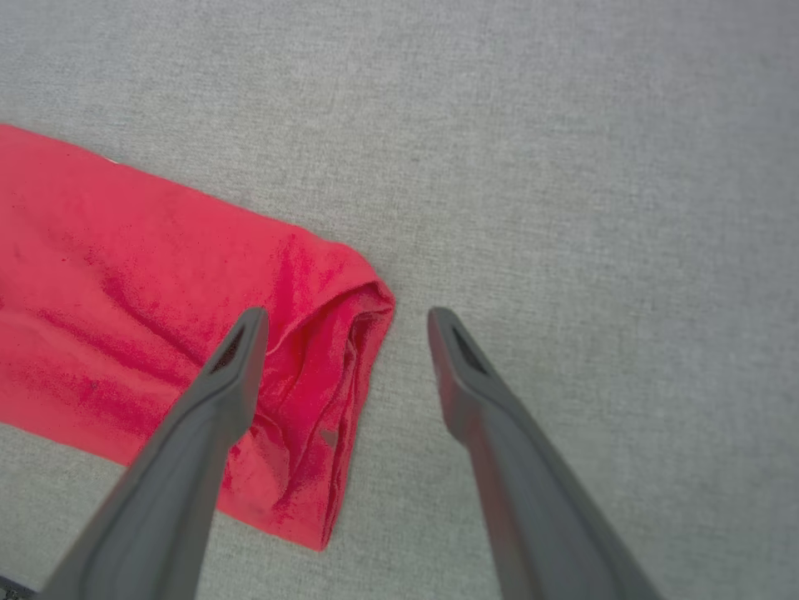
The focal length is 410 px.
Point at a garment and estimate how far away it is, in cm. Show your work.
Pixel: (32, 273)
Opposite edges: (25, 429), (121, 165)
Span in pixels = sqrt((121 - 25)^2 + (429 - 165)^2) = 281 px
True span: about 13.6 cm
Distance = focal length * true span / span in pixels = 410 * 13.6 / 281 = 19.8 cm
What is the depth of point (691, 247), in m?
0.16
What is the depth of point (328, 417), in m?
0.17
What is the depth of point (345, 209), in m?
0.18
